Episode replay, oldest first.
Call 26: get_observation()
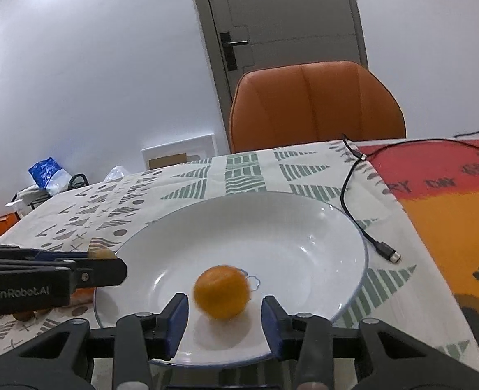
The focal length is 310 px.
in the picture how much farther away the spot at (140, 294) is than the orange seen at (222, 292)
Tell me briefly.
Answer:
The spot at (140, 294) is 5.2 cm farther back.
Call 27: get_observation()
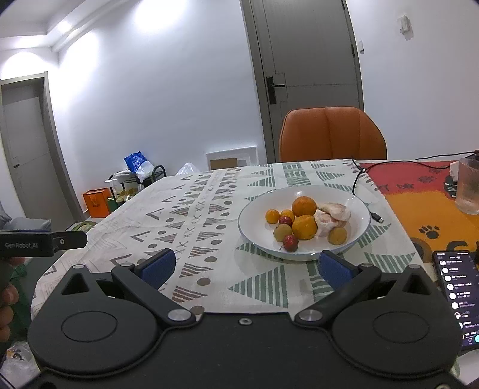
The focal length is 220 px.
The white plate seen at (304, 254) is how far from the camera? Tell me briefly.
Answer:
Somewhere near 25.3 cm.
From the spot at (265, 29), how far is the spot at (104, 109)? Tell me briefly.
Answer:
Just about 180.2 cm.
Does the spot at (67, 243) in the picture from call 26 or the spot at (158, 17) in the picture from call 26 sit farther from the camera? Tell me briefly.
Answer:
The spot at (158, 17) in the picture from call 26 is further away.
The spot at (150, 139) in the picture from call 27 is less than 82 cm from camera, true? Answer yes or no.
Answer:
no
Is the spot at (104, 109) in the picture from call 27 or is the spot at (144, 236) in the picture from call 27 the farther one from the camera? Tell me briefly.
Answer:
Looks like the spot at (104, 109) in the picture from call 27.
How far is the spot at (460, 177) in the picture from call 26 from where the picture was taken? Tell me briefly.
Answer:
I'd say 35.4 cm.
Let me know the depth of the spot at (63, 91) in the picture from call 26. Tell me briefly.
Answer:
It's roughly 169.4 cm from the lens.
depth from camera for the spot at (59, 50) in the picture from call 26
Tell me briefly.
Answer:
About 158.1 cm from the camera.
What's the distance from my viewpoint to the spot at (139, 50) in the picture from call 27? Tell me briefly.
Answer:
It's 162.1 cm away.
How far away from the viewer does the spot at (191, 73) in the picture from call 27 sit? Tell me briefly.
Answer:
The camera is 168.9 cm from the spot at (191, 73) in the picture from call 27.
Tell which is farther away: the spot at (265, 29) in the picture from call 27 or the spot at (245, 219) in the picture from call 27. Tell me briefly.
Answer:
The spot at (265, 29) in the picture from call 27 is further.
